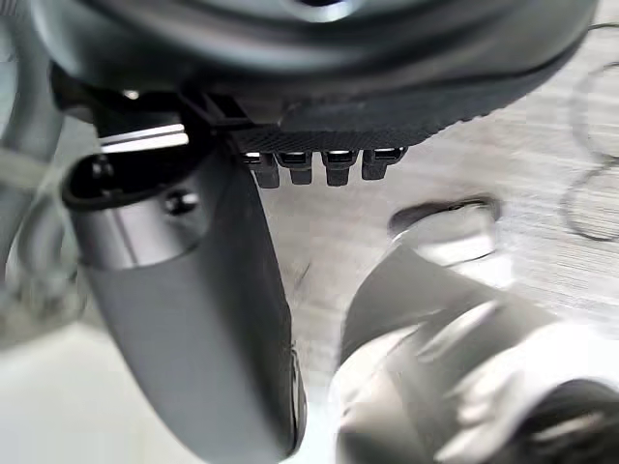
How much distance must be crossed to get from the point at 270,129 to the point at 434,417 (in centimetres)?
18.6

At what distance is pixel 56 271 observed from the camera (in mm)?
767

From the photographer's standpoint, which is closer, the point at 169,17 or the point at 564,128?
the point at 169,17

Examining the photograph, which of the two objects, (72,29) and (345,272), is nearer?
(72,29)

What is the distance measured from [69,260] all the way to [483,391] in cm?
93.6

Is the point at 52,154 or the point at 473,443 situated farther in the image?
the point at 52,154

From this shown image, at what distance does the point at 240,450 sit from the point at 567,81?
66.8 cm

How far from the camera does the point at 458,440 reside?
0.519ft

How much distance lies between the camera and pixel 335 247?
1.988 ft

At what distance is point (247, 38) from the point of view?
0.041 metres

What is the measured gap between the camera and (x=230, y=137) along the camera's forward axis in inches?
2.49

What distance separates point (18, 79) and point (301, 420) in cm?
92.2

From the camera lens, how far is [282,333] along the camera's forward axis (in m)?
0.078

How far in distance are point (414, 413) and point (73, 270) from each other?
89.4cm

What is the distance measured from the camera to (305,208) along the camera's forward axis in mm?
605

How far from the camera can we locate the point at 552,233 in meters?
0.515

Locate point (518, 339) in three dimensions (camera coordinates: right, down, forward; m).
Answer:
(0.117, 0.059, 0.168)

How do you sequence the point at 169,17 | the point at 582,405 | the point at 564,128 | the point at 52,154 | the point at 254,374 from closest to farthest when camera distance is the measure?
1. the point at 169,17
2. the point at 254,374
3. the point at 582,405
4. the point at 564,128
5. the point at 52,154

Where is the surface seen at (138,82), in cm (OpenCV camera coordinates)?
(-2.8, -2.4, 4.6)

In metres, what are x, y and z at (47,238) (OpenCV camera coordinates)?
(-0.692, 0.001, 0.755)

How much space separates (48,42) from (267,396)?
77 mm

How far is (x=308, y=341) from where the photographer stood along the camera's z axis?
65.4 centimetres

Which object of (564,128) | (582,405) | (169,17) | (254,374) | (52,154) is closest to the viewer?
(169,17)
